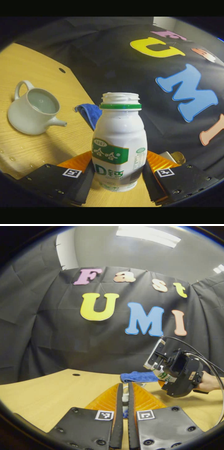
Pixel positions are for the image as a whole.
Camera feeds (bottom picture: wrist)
The blue cloth @ [138, 376] — depth? Reply in plain English.

It's 62.1cm away.

Pixel [161, 268] — depth? Reply in plain English.

It's 102.0cm away.

Pixel [114, 348] — depth? Reply in plain English.

It's 79.6cm away.

Pixel [140, 309] — depth? Reply in plain English.

It's 84.6cm away.

Pixel [127, 282] — depth? Reply in plain English.

It's 91.9cm away.

